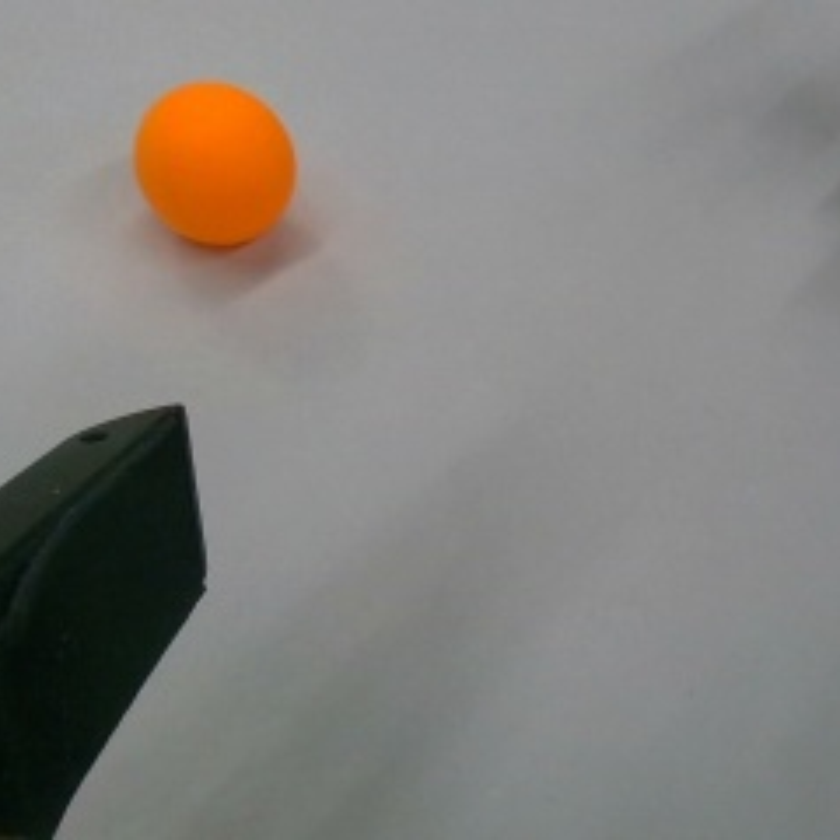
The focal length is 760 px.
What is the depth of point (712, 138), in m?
0.29
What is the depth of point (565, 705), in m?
0.16
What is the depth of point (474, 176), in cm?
24.7
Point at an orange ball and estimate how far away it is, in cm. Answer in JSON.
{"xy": [211, 148], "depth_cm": 18.4}
